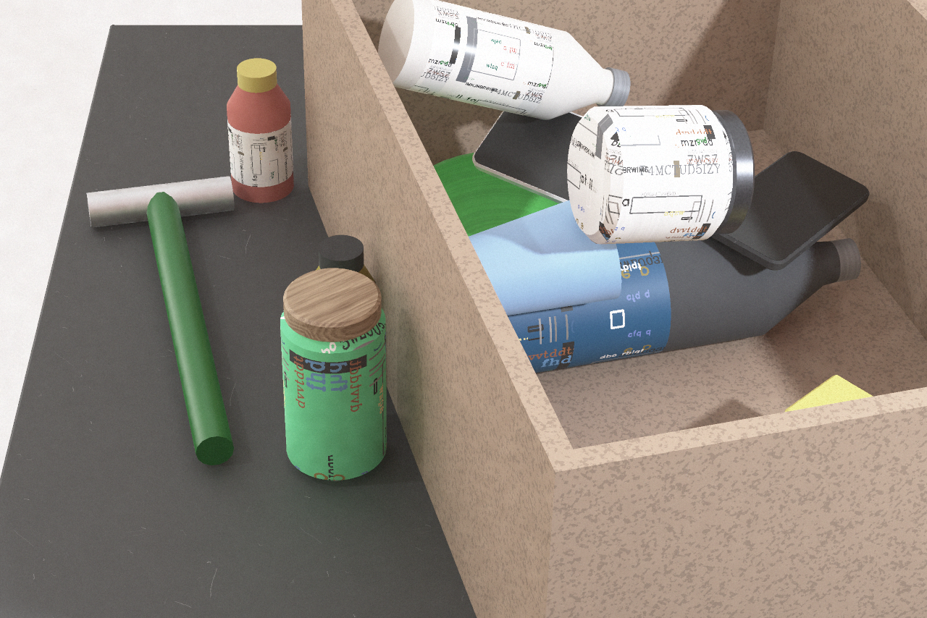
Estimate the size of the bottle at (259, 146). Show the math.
Physical size ≈ 11.4 cm
Edges: (255, 59), (263, 202)
Size in the image = √((263 − 255)² + (202 − 59)²) = 143 px
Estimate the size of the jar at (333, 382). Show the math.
Physical size ≈ 14.0 cm
Edges: (332, 268), (334, 480)
Size in the image = √((334 − 332)² + (480 − 268)²) = 212 px
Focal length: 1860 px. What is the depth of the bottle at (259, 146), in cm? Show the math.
Depth = focal length × physical size / size in the image = 1860 × 11.4 / 143 = 148.3 cm
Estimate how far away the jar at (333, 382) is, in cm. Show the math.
Depth = focal length × physical size / size in the image = 1860 × 14.0 / 212 = 122.8 cm
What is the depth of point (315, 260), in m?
1.402
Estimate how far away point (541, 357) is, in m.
1.251
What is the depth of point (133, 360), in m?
1.302
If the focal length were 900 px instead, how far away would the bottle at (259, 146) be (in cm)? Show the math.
Depth = focal length × physical size / size in the image = 900 × 11.4 / 143 = 71.7 cm
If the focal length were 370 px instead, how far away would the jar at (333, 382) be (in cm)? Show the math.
Depth = focal length × physical size / size in the image = 370 × 14.0 / 212 = 24.4 cm
